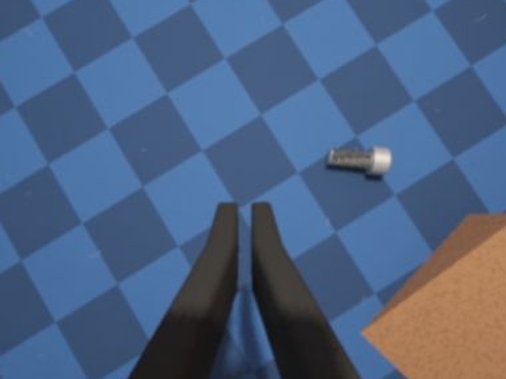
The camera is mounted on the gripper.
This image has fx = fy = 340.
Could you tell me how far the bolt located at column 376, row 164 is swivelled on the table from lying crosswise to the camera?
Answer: approx. 6°
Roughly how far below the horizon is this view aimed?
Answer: approx. 85°
